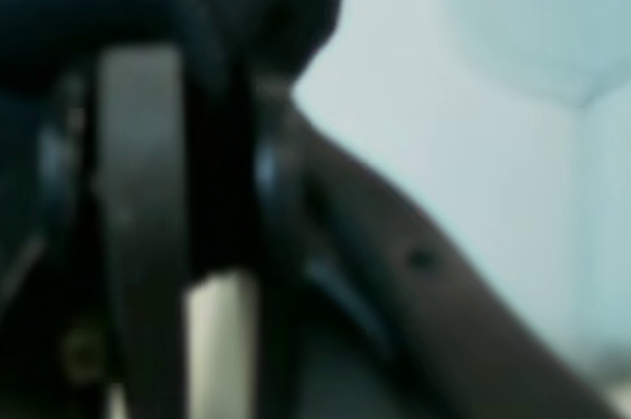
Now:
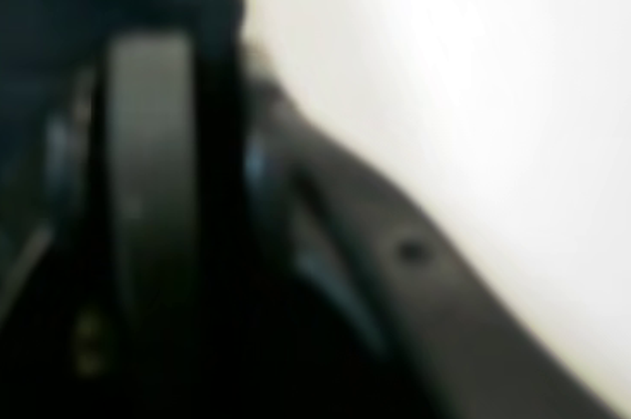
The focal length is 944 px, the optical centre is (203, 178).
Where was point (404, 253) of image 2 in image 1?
on the gripper
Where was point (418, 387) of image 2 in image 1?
on the gripper
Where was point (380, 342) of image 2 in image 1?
on the gripper
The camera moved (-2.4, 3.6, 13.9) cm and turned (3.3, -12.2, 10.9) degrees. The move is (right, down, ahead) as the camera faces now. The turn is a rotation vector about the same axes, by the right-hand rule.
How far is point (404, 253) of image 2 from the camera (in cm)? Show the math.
In image 1: it moves with the camera, so can't triangulate
Depth ≈ 8.2 cm
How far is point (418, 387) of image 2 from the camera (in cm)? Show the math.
In image 1: it moves with the camera, so can't triangulate
Depth ≈ 6.8 cm
